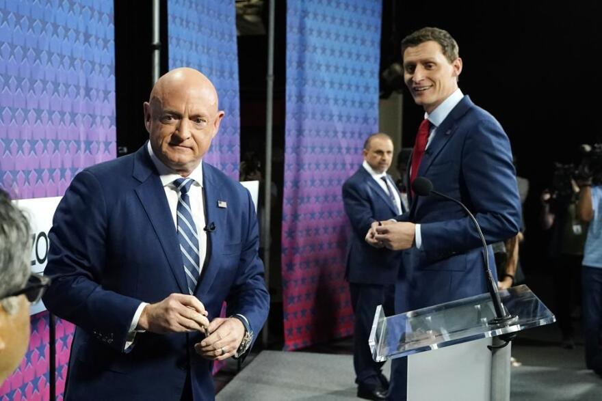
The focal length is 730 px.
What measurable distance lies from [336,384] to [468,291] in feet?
8.62

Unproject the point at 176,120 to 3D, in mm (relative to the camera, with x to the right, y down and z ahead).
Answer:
(-316, -204, 1865)

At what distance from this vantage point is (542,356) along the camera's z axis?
555 centimetres

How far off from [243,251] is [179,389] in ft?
1.39

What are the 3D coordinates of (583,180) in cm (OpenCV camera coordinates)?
(191, -14, 496)

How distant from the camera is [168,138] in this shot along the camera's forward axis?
1864 millimetres

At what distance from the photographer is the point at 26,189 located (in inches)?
101

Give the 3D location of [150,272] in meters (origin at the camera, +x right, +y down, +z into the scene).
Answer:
(-0.37, 0.18, 1.81)

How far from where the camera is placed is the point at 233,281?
2.03m

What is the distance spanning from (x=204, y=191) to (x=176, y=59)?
2.17 m

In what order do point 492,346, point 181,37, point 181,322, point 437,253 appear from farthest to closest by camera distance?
point 181,37, point 437,253, point 492,346, point 181,322

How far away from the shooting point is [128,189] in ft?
6.02

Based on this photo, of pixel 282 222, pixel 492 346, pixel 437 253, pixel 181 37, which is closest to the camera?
pixel 492 346

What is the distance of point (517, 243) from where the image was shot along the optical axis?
5.00 m

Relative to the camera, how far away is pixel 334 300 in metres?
6.04

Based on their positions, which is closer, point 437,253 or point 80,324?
point 80,324

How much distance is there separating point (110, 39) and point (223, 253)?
5.02 feet

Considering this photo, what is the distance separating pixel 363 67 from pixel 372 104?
1.13 ft

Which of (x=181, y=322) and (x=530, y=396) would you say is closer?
(x=181, y=322)

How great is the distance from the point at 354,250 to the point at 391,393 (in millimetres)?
2330

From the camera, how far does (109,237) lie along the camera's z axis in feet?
5.92

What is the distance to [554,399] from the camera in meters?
4.47

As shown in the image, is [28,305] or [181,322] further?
[181,322]
